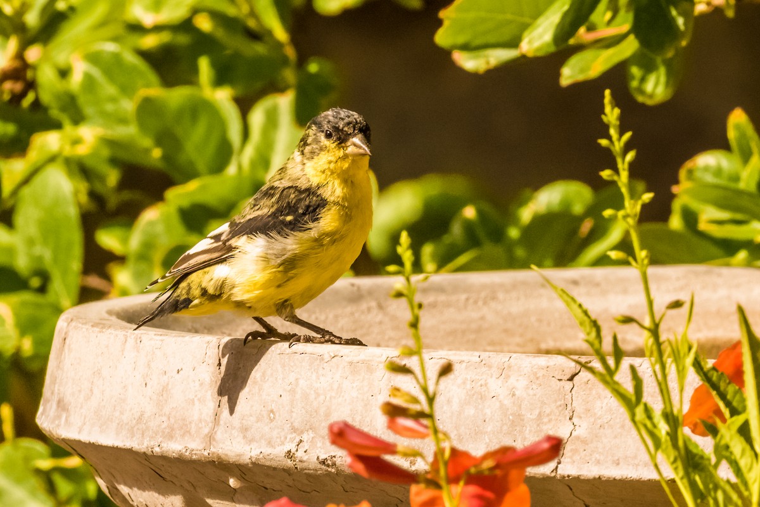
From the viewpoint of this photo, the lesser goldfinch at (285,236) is 41.7cm away.
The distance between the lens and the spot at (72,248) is 53.3cm.
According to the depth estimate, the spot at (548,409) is 28.9cm from the camera.
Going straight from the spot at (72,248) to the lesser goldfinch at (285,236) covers 14.9cm.
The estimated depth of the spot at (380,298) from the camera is 43.1cm.
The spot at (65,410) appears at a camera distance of 33.7cm.
